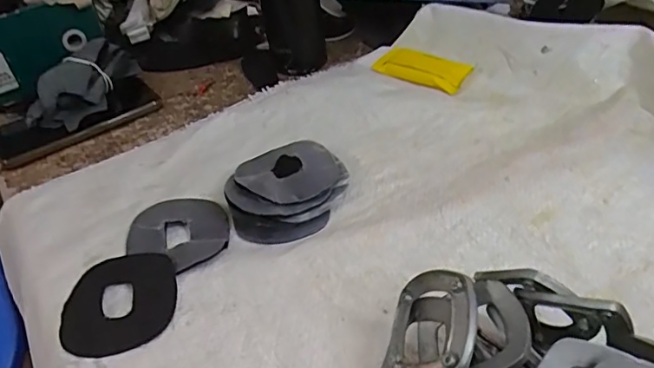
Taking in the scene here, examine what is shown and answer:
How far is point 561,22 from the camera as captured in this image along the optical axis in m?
0.554

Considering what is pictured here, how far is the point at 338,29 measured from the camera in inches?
26.66

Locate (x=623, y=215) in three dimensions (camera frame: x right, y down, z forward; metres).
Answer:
(0.213, 0.023, 0.378)

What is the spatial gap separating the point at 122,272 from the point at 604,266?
0.337 meters

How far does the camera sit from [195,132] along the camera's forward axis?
52.0 cm

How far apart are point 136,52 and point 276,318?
44.2 cm

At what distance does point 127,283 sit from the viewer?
1.228ft

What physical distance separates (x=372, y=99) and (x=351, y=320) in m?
0.259

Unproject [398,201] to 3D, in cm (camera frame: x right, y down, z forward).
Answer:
(5.7, 1.4, 41.8)

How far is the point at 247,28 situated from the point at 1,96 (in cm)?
30.5

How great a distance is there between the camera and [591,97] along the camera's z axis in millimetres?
497

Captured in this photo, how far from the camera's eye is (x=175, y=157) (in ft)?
1.611

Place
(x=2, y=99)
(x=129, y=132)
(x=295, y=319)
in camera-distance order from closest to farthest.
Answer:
(x=295, y=319) < (x=129, y=132) < (x=2, y=99)

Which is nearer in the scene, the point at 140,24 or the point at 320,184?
the point at 320,184

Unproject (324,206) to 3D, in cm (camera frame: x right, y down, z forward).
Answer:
(-0.2, 1.7, 41.4)

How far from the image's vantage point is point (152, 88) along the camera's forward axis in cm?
59.2

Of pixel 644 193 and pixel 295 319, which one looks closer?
pixel 295 319

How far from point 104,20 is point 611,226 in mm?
639

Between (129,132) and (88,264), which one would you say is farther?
(129,132)

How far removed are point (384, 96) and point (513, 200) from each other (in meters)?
0.196

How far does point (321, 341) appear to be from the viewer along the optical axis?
331mm

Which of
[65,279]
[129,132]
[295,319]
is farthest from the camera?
[129,132]

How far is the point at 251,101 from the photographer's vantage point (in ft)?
1.812
